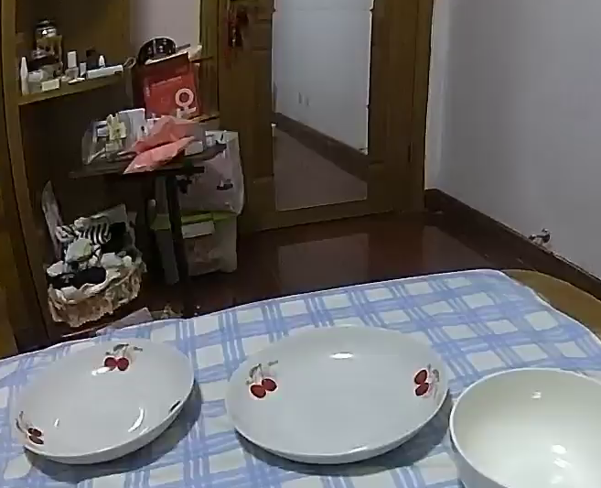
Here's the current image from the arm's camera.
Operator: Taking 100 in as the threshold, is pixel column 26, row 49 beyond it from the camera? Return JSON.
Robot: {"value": false}
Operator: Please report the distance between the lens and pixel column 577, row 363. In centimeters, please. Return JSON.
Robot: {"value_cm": 49.3}
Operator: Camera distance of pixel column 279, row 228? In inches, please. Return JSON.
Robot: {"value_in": 92.2}
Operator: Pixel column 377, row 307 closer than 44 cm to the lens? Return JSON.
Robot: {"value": false}
